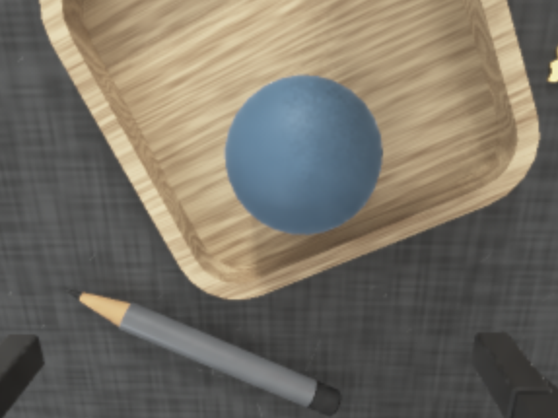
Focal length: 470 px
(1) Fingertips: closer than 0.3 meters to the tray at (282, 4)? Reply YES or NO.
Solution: YES
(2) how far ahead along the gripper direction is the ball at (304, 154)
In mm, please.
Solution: 54 millimeters ahead.
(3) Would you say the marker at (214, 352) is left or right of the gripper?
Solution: Going by the photo, left.
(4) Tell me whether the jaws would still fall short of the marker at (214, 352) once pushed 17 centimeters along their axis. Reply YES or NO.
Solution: NO
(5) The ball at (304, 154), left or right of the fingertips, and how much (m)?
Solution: Just about 0.012 meters to the right.
